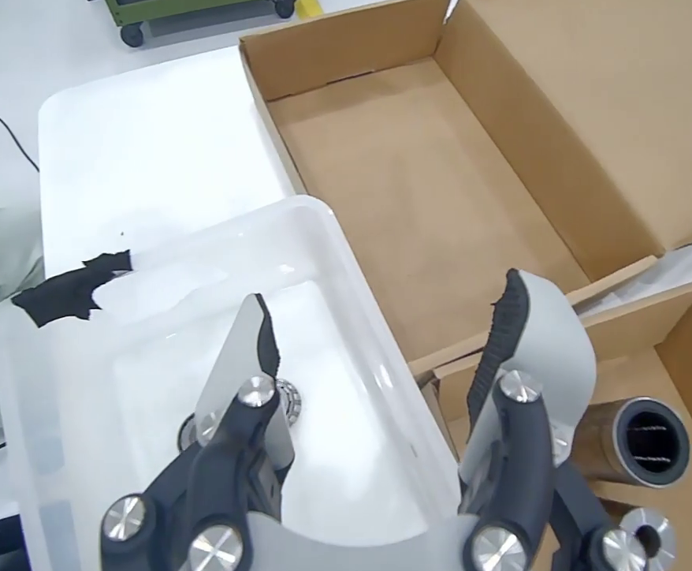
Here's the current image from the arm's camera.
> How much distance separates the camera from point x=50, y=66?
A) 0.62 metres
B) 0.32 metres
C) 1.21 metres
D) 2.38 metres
C
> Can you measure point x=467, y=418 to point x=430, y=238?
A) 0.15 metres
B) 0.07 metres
A
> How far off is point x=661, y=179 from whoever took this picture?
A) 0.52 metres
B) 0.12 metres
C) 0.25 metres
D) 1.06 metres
C
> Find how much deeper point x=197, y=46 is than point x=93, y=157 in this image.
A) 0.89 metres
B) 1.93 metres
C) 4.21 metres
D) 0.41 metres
A
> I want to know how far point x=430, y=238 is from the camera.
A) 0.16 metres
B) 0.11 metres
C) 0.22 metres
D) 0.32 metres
D
